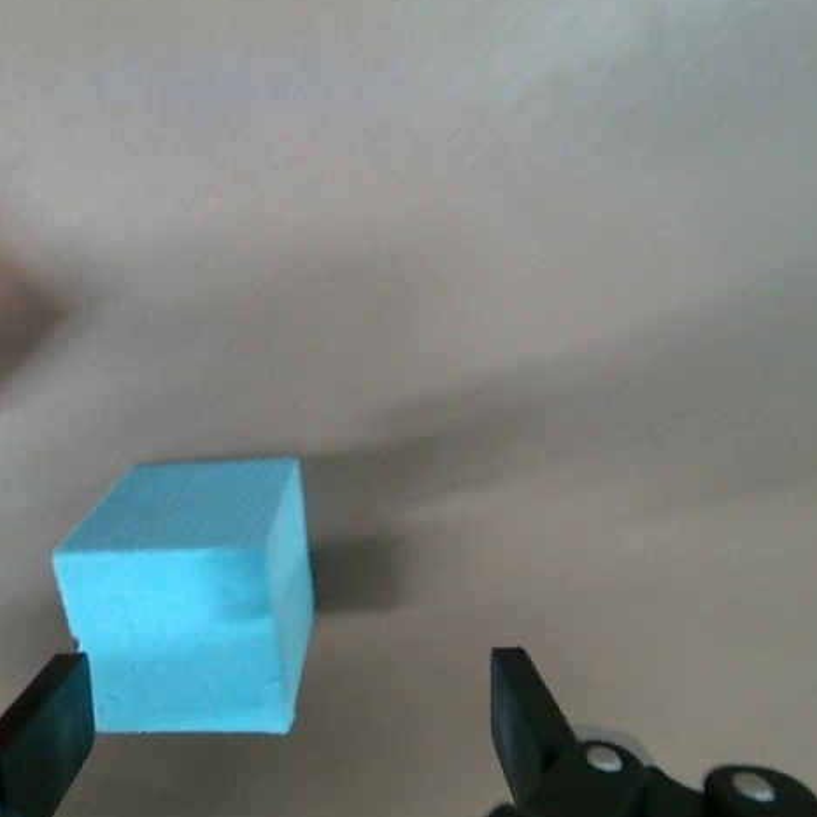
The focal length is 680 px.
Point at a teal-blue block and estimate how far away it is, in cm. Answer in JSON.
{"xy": [184, 575], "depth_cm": 17.0}
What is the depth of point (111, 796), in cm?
28.8
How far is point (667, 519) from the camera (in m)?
0.224
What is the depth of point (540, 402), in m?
0.213
